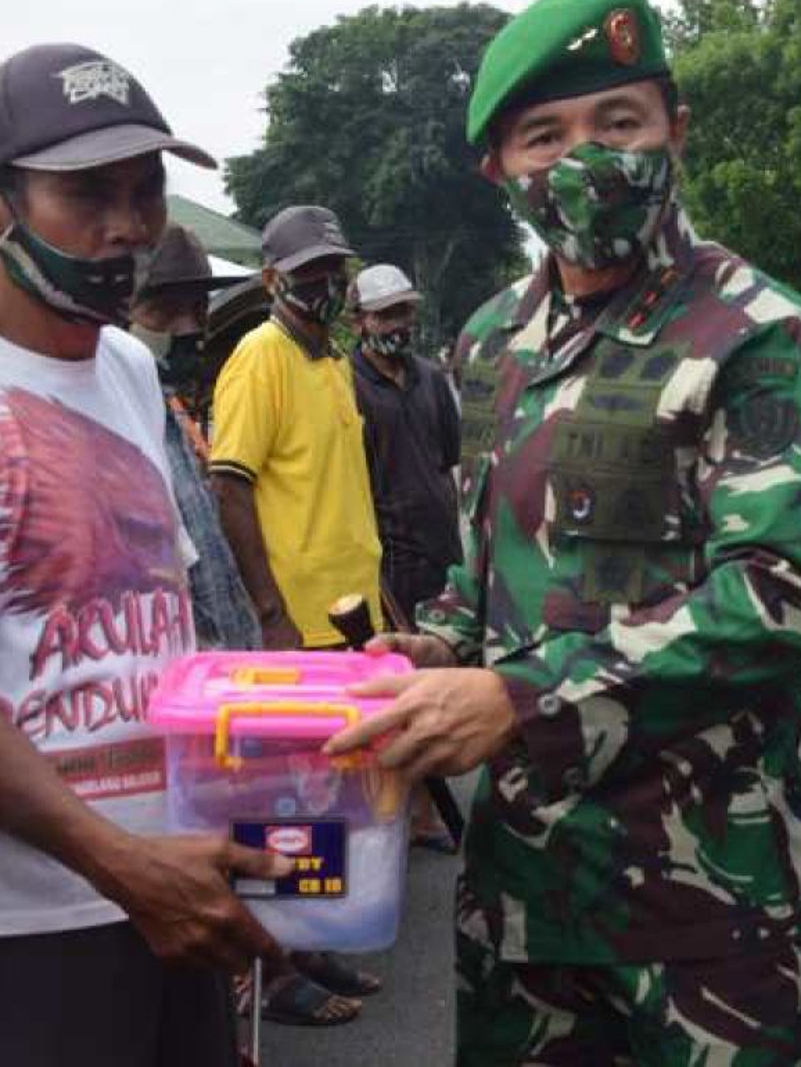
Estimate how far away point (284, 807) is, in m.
1.874
